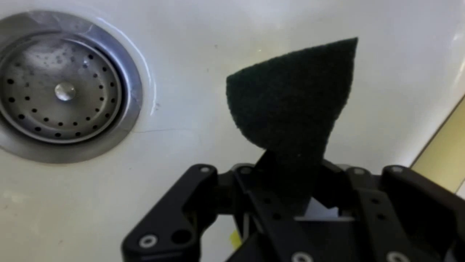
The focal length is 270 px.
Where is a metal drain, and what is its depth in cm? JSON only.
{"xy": [65, 90], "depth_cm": 20.6}
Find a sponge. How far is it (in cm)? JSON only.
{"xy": [294, 90], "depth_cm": 11.0}
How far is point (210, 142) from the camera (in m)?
0.26
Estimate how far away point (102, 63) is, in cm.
21.8
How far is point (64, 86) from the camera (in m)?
0.20
